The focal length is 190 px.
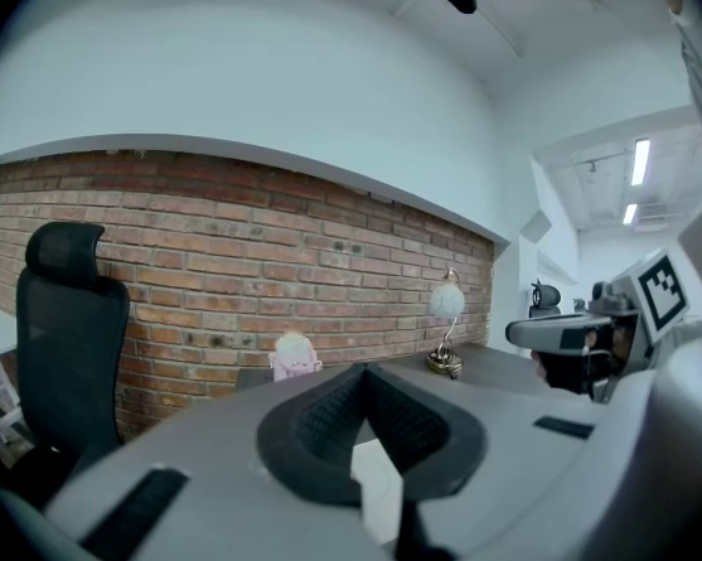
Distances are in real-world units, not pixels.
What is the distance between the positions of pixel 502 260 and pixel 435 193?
79.3 cm

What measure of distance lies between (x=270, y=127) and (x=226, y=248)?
0.387m

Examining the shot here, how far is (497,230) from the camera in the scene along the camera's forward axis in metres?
0.914

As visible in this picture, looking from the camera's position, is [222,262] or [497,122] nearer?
[222,262]

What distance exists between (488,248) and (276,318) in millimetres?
1311

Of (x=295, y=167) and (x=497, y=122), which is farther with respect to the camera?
(x=497, y=122)

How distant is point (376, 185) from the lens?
628 millimetres

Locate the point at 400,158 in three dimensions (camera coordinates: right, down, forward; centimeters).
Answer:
(18.0, -46.3, 62.2)

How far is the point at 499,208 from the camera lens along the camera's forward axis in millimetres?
939

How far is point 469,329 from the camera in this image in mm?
1004

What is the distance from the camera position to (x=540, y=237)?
1.033 m

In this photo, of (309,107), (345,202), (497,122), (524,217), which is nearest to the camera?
(309,107)

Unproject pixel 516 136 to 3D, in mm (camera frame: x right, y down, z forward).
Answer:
(1216, -1072, 891)

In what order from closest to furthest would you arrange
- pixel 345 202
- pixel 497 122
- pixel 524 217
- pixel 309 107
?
1. pixel 309 107
2. pixel 345 202
3. pixel 524 217
4. pixel 497 122

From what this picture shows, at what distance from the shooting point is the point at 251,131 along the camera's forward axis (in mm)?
423

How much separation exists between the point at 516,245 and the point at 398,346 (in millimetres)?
1013

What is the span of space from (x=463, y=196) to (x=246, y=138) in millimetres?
911

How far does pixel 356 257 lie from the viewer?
0.713 metres

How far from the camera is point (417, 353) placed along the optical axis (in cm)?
83.1

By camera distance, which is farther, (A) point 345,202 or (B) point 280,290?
(A) point 345,202

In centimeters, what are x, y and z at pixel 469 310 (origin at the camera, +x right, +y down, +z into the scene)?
(69.7, 18.7, 99.9)

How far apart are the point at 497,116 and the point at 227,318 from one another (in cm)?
219.6

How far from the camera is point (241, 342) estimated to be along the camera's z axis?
0.559m
